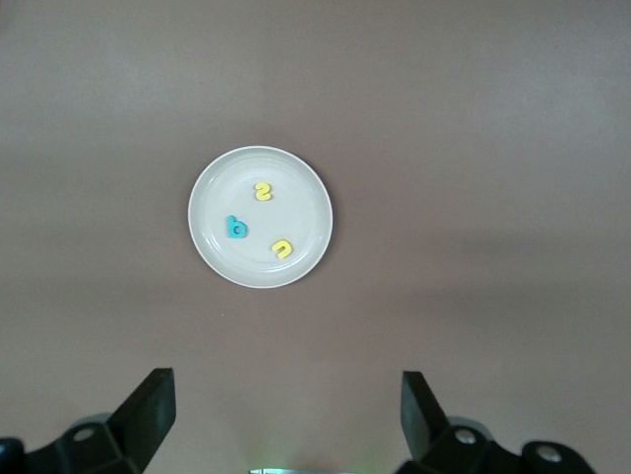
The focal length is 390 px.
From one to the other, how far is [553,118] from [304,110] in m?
0.332

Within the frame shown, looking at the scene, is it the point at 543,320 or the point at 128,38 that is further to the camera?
the point at 543,320

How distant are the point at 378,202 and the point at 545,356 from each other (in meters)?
0.356

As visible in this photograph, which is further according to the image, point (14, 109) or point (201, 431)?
point (201, 431)

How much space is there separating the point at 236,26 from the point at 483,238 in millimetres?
442

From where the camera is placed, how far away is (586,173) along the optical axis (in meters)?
0.523

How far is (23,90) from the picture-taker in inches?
20.71

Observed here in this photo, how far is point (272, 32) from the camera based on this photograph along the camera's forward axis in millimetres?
497

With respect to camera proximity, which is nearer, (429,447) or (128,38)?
(429,447)

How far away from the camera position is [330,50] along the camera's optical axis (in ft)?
1.638

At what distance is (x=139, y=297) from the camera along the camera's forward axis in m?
0.592

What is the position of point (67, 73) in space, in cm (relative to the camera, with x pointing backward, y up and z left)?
(-51.8, 22.0, 33.5)

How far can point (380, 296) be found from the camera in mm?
576

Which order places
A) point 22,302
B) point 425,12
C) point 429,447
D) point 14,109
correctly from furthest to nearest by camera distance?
point 22,302 > point 14,109 > point 425,12 > point 429,447

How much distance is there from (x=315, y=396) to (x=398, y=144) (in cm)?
41.0

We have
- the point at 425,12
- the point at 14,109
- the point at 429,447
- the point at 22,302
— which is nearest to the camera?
the point at 429,447

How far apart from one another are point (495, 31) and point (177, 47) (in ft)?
1.349

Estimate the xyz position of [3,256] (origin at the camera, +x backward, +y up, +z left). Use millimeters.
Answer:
(-585, -30, 475)

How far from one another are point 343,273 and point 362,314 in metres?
0.072

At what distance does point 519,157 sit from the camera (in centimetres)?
52.1

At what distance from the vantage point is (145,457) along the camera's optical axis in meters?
0.124

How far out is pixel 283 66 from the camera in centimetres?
50.6

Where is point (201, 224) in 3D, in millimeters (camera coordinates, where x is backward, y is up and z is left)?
(-544, 18, 161)
